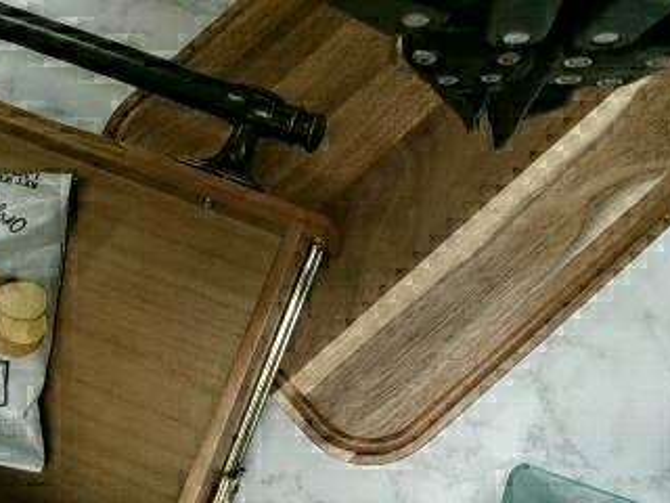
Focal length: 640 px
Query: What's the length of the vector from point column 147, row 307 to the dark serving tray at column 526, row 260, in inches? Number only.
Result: 9.9
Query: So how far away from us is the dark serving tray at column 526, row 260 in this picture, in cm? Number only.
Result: 42.5
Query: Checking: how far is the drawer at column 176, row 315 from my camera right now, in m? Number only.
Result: 0.424
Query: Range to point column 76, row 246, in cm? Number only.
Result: 43.5
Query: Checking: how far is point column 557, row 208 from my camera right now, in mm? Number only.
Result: 427
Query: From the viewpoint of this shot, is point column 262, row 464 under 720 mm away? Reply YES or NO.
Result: YES
